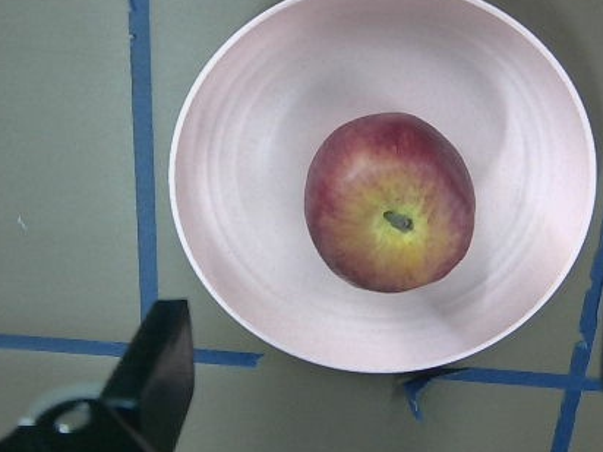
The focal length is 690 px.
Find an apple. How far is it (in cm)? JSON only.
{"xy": [390, 204], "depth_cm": 26.9}
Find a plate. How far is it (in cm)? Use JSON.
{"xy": [351, 50], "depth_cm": 31.6}
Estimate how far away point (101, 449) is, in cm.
9.2
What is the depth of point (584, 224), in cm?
32.0
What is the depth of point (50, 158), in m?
0.348
